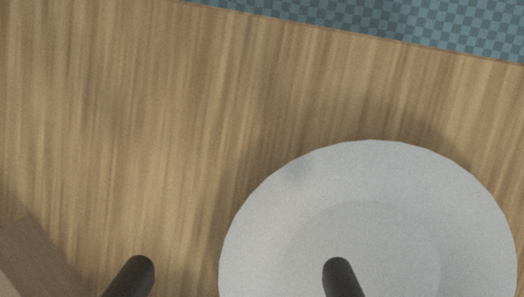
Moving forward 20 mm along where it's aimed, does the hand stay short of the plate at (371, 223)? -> yes
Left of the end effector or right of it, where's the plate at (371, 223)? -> The plate at (371, 223) is positioned to the gripper's right.
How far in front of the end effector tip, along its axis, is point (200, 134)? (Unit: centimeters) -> Depth-wise, along the approach, point (200, 134) lies in front of the fingers by 4.9 cm.
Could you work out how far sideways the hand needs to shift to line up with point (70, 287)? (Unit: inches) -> The left/right gap between the gripper fingers and point (70, 287) measures 3.9 in to the left.
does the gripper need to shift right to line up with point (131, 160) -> no
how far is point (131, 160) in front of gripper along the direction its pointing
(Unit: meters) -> For the fingertips to be even with point (131, 160), the arm must advance 0.050 m.
